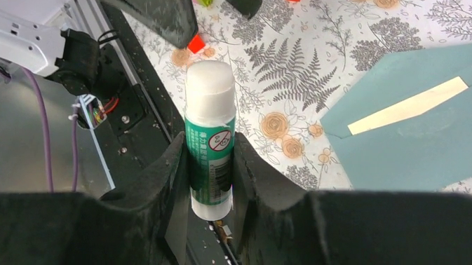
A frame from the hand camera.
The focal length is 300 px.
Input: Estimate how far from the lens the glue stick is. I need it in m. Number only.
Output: 0.105
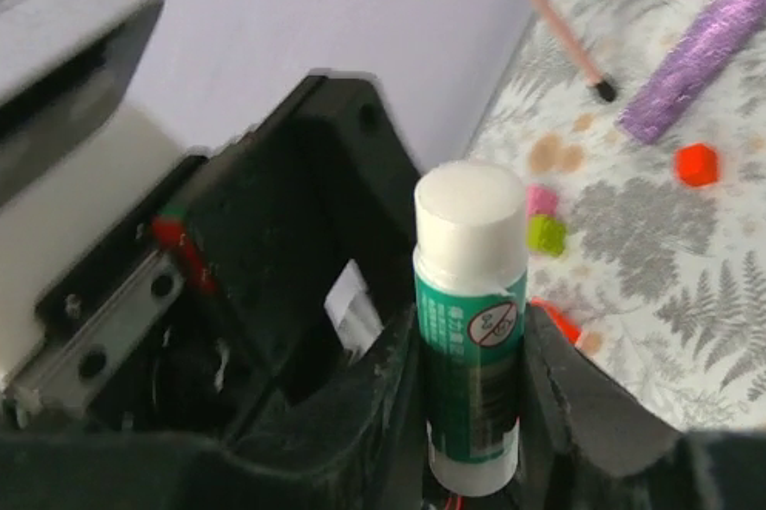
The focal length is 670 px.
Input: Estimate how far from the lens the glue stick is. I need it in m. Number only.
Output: 0.102
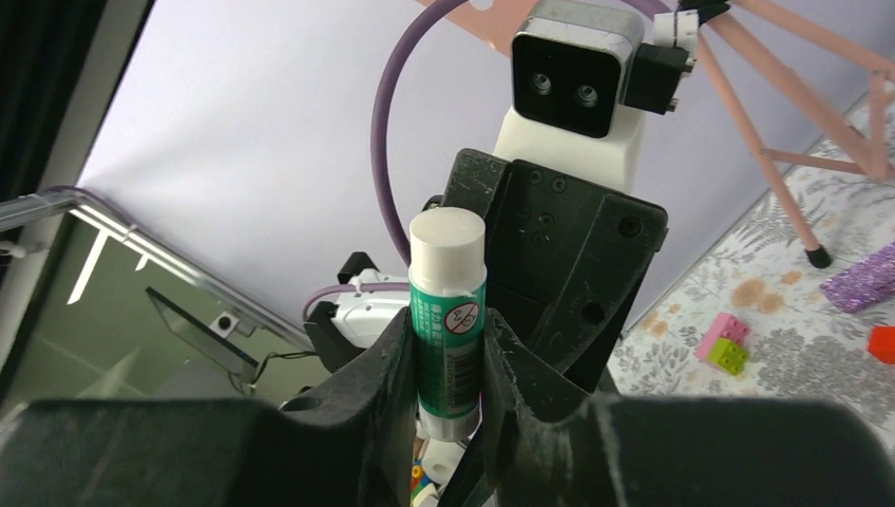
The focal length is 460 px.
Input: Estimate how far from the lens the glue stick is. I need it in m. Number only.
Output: 0.105
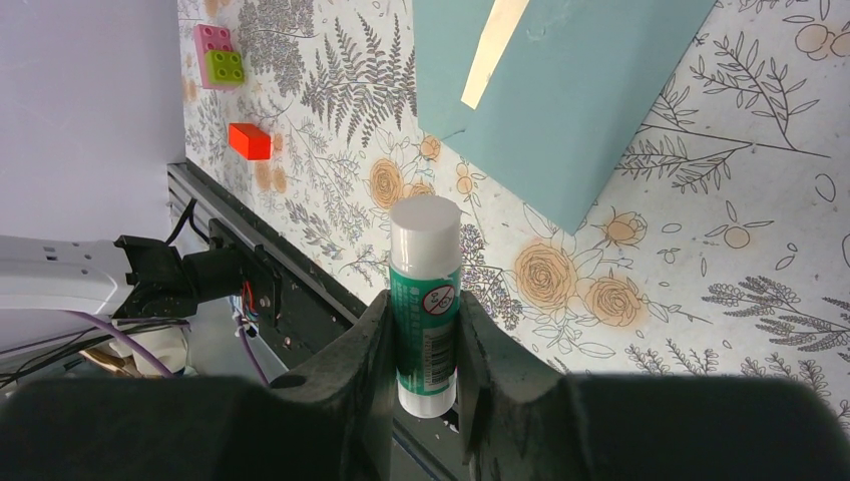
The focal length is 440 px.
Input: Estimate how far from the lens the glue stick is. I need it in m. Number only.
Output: 0.107
